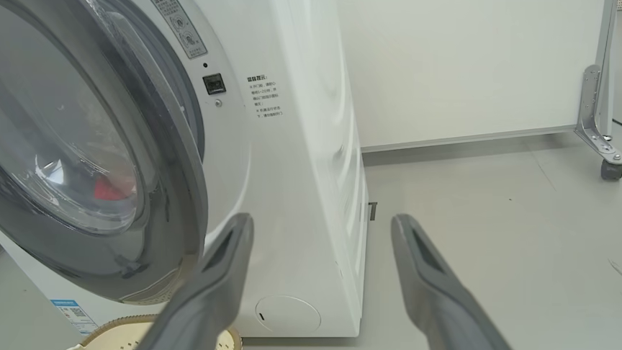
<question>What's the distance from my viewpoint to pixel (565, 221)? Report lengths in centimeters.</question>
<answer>68.6</answer>
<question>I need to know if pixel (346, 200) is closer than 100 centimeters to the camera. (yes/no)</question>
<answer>yes</answer>
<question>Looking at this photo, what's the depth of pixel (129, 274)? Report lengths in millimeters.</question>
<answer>417</answer>
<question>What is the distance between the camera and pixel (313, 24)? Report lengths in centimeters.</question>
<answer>41.9</answer>
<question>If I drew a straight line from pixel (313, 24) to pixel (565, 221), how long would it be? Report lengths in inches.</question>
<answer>24.4</answer>
